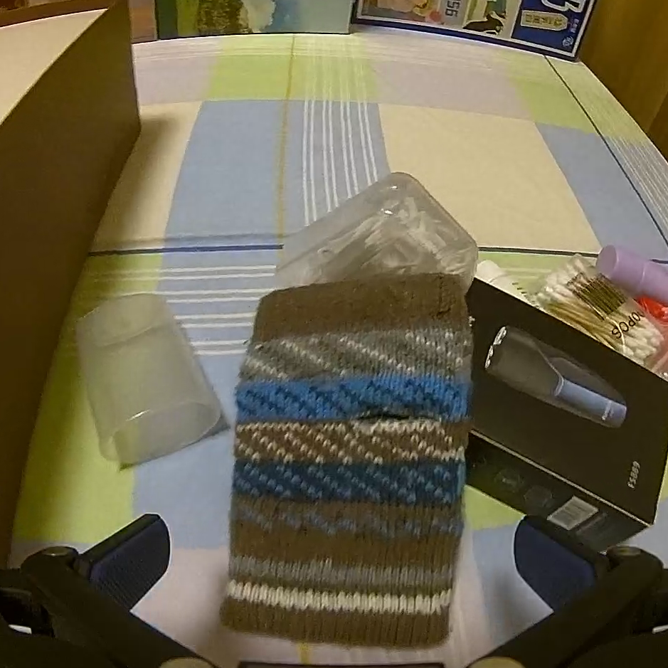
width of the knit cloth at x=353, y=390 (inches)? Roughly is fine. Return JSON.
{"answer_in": 3}
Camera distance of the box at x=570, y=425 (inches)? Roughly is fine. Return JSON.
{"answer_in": 8}
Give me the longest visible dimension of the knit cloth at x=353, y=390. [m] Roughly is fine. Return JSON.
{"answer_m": 0.14}
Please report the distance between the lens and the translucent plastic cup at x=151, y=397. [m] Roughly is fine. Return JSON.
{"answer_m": 0.21}
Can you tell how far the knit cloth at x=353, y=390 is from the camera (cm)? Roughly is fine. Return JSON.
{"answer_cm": 19}
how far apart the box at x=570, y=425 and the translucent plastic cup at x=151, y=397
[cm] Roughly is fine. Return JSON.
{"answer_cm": 17}
